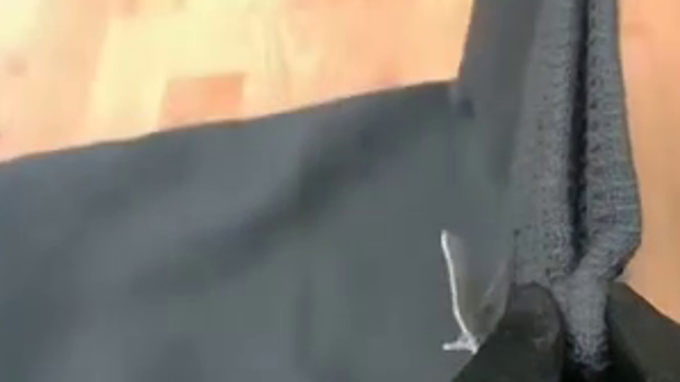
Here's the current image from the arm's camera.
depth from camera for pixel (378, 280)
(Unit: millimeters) 372 millimeters
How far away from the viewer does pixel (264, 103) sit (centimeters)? 44.0 centimeters
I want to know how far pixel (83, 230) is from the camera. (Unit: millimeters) 432 millimeters
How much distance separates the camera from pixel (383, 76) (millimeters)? 428 millimeters
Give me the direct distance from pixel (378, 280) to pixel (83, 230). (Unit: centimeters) 16.7 centimeters
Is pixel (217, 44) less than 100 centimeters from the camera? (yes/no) yes
